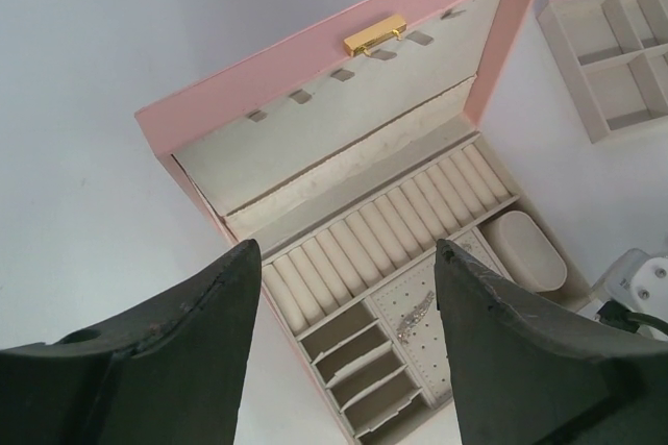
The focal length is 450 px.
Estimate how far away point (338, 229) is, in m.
0.368
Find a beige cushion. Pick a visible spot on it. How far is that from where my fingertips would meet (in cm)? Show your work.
Where the fingertips would meet: pixel (346, 250), depth ≈ 14.9 cm
Beige cushion: pixel (528, 249), depth ≈ 36.3 cm
Ahead = object depth - fingertip depth = 36.3 - 14.9 = 21.4 cm
Right of the fingertips ≈ 14.6 cm
Down from the fingertips ≈ 2.5 cm
Distance = sqrt(ahead^2 + right^2 + down^2) = sqrt(21.4^2 + 14.6^2 + 2.5^2) = 26.0 cm
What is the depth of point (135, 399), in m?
0.063
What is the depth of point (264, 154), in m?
0.268
